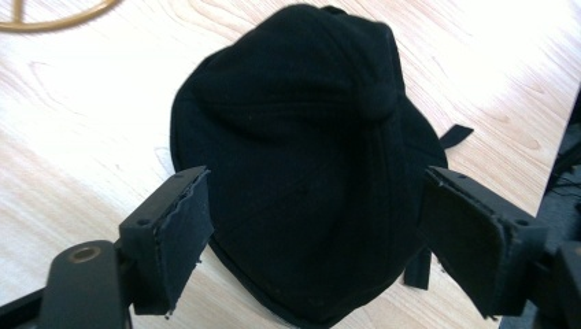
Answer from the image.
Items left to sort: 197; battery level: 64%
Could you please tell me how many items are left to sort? 197 items
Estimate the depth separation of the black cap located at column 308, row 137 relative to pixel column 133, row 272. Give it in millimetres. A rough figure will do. 89
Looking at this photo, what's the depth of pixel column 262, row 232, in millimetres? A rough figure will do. 167
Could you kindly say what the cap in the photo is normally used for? It is normally worn on the head, often to shade the eyes or keep the head covered.
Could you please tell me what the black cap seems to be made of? The black cap seems to be made of soft fabric.
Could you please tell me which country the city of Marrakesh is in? Marrakesh is in Morocco.
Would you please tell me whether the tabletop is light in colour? Yes, it is light.
